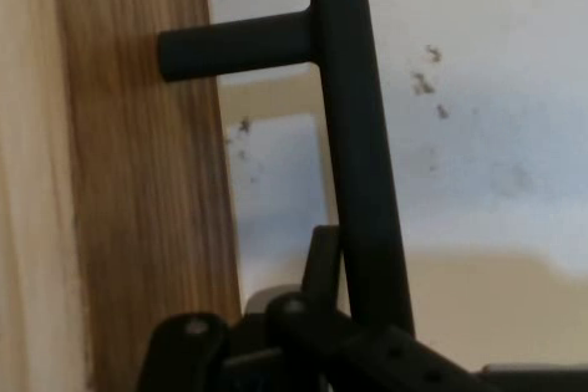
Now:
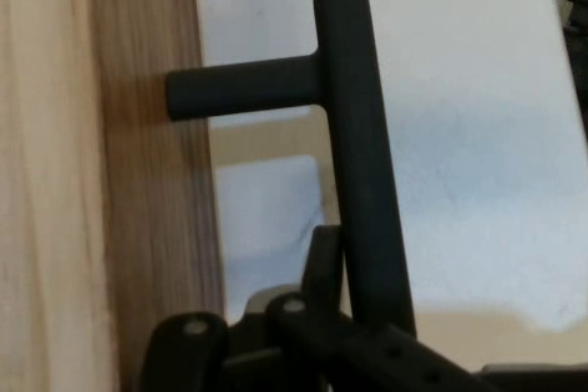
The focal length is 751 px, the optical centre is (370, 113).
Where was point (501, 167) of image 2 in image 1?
out of view
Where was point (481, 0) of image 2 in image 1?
out of view
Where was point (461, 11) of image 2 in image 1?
out of view
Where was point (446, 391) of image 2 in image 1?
on the gripper
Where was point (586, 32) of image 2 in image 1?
out of view
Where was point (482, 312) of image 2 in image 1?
out of view
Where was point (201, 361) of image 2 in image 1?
on the gripper
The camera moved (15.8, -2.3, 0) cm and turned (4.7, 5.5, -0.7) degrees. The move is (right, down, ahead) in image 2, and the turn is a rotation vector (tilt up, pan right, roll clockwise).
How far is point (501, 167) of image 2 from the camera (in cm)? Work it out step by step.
In image 1: out of view, so can't triangulate
Depth ≈ 25.9 cm
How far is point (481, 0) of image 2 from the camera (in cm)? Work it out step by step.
In image 1: out of view, so can't triangulate
Depth ≈ 27.2 cm
